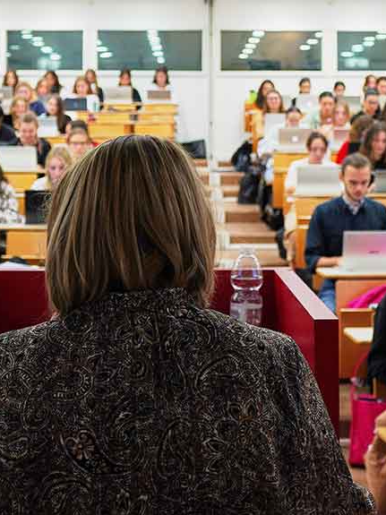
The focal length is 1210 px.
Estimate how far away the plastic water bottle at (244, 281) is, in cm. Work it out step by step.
Endpoints: (247, 247), (246, 323)
True size ~ 13.1 cm
Size in the image = sqrt((247 - 246)**2 + (323 - 247)**2) = 76 px
Distance = focal length * true size / size in the image = 1210 * 13.1 / 76 = 208.6 cm
